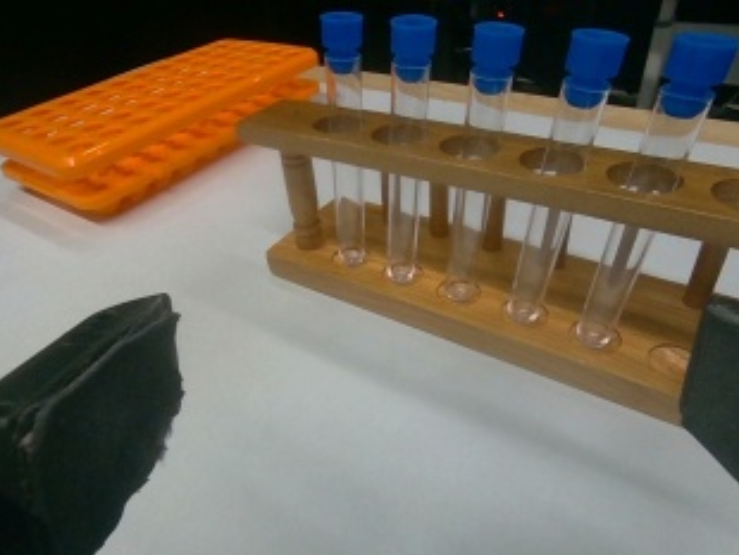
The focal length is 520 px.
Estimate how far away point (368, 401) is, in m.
0.211
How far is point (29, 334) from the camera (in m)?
0.260
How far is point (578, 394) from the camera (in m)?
0.205
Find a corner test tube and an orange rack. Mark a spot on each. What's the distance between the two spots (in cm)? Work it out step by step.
Corner test tube: at (702, 58), depth ≈ 13.7 cm
Orange rack: at (115, 139), depth ≈ 33.0 cm
Gap across the image ≈ 25.6 cm
Depth gap = 33.0 − 13.7 = 19.3 cm
Total distance = √(gap across the image² + depth gap²) = √(25.6² + 19.3²) = 32.1 cm
